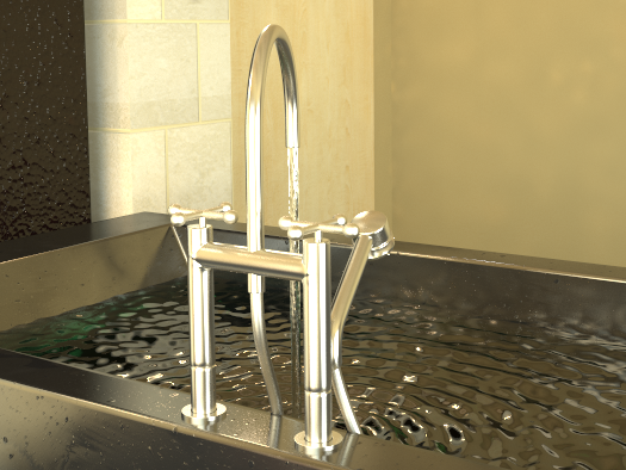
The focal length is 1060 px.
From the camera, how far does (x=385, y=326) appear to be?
80.2 inches

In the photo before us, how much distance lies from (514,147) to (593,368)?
9.41ft

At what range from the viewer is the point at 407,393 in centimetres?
169

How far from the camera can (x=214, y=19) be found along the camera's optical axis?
3225 millimetres

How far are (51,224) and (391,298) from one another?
105 cm

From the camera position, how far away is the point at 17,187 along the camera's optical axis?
106 inches

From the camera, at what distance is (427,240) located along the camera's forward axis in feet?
16.0

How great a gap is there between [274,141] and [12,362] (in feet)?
8.84

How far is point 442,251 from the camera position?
217cm

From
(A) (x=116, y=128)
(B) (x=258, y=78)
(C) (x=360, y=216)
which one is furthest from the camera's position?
(A) (x=116, y=128)

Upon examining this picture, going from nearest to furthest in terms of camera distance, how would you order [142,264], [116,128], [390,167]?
[142,264] < [116,128] < [390,167]

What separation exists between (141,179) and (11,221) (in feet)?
1.52

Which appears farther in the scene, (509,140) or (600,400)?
(509,140)

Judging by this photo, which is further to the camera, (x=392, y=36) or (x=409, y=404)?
(x=392, y=36)

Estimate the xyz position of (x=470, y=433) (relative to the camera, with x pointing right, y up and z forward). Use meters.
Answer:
(0.22, -0.27, 1.50)

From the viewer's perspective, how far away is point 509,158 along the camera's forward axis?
4573mm

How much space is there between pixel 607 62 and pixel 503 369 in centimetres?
278

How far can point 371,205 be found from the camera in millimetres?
4768

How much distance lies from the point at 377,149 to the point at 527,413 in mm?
3268

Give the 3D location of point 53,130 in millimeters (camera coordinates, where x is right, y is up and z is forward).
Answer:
(-682, 274, 2759)

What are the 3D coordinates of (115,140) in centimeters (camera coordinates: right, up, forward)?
(-57, 27, 301)

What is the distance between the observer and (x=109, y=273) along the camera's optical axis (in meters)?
2.31

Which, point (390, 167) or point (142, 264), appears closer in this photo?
point (142, 264)
